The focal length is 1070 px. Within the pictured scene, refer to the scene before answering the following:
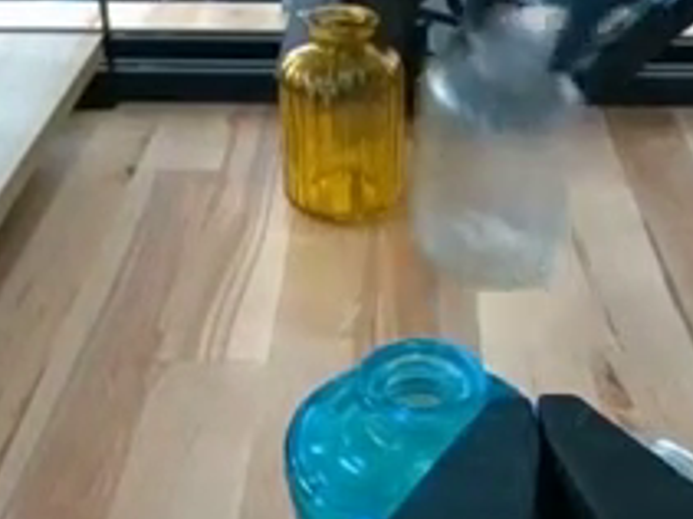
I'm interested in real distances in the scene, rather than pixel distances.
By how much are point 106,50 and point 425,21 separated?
7.99 inches

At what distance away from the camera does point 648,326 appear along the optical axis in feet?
1.491

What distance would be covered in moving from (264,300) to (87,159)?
176 millimetres

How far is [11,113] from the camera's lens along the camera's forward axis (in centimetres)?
54.9

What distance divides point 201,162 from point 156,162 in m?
0.025

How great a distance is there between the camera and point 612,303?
1.543 ft

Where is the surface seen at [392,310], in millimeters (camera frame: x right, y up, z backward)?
(22, -23, -471)

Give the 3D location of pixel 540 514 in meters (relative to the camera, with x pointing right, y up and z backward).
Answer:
(0.015, -0.020, -0.083)

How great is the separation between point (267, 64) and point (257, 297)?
237mm

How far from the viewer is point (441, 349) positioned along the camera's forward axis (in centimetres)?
28.8

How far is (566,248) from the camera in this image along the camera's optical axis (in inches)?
20.08

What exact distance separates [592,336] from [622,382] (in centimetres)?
3.2

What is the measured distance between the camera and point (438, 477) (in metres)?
0.083

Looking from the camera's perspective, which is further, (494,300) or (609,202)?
(609,202)

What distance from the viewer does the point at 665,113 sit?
639 millimetres

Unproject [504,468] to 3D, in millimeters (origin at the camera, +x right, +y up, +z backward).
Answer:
(13, -17, -84)

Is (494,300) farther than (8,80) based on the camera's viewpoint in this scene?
No

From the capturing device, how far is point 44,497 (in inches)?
14.98

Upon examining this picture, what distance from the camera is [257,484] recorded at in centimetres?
38.1

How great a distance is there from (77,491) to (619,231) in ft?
0.942
